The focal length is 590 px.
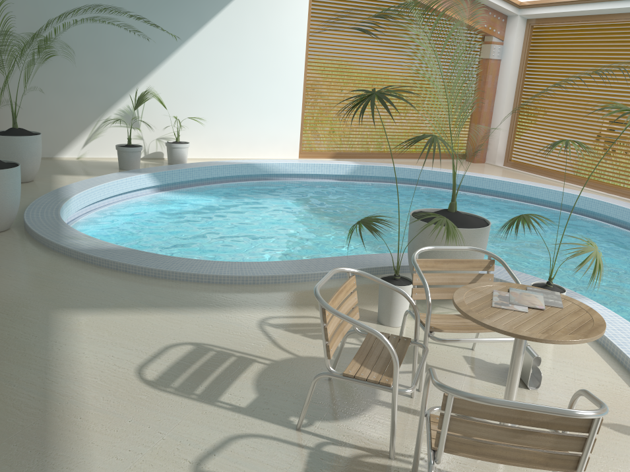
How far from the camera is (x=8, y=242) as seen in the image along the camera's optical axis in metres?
5.43

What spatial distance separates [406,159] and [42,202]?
26.2ft

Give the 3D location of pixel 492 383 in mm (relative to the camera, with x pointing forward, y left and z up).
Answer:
(3575, -1077, -895)

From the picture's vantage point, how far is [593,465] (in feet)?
9.45

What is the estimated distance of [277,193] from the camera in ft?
31.4

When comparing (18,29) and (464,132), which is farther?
(464,132)

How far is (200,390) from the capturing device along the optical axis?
325 cm

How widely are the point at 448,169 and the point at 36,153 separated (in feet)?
24.7

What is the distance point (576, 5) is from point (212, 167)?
7.08 m

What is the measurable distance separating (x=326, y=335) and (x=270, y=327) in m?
1.35

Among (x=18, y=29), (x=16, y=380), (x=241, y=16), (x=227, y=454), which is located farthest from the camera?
(x=241, y=16)

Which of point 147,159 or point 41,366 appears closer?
point 41,366

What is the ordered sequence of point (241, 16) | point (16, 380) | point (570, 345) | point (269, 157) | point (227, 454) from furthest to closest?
point (269, 157) → point (241, 16) → point (570, 345) → point (16, 380) → point (227, 454)

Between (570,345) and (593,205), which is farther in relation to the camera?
(593,205)

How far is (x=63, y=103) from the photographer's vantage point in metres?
9.53

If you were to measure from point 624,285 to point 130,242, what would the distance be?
5411 mm

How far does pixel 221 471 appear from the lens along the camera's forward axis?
2623mm

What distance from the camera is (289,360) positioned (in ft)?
12.0

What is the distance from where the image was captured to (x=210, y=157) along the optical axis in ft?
35.3

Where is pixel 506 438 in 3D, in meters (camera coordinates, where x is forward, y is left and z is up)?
(2.13, -0.69, -0.73)

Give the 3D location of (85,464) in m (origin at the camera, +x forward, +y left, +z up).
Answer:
(2.60, 1.02, -1.02)

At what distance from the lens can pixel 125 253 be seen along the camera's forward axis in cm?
513

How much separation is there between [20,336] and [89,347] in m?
0.47
